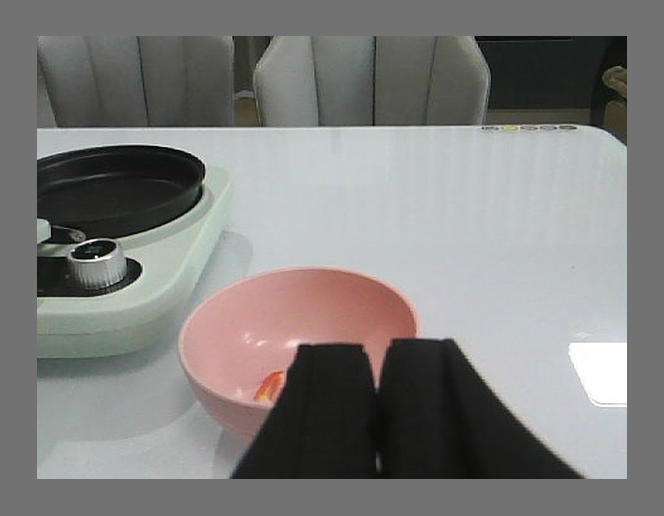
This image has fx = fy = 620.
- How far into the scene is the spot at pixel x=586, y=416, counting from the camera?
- Looks like 14.5 inches.
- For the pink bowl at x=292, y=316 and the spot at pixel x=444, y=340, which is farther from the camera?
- That's the pink bowl at x=292, y=316.
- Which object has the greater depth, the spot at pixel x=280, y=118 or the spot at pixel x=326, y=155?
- The spot at pixel x=280, y=118, by depth.
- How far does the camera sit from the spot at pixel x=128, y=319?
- Roughly 14.9 inches from the viewpoint.
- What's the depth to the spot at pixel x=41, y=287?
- 15.6 inches.
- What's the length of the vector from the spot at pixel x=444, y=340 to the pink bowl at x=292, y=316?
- About 11.6 inches apart.
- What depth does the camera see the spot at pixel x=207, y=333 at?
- The camera is 14.4 inches from the spot at pixel x=207, y=333.
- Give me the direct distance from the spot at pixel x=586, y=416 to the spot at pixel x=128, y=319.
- Looks like 10.9 inches.
